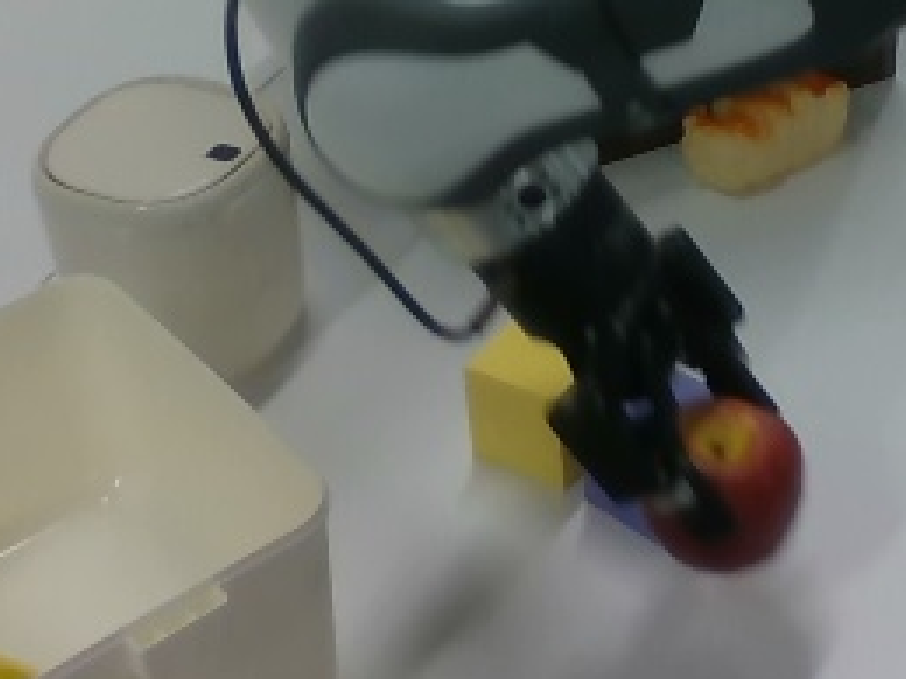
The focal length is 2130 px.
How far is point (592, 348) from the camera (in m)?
0.946
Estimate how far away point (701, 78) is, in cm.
73.7
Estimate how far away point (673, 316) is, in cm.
98.0
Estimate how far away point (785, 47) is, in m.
0.720
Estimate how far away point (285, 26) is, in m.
0.907
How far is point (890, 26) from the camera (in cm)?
71.3
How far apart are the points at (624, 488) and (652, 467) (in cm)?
2.0
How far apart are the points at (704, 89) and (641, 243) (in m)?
0.224
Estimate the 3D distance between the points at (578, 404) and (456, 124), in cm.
21.0
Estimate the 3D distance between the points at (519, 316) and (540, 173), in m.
0.075
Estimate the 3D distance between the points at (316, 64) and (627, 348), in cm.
24.3
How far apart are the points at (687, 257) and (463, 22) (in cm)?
29.5
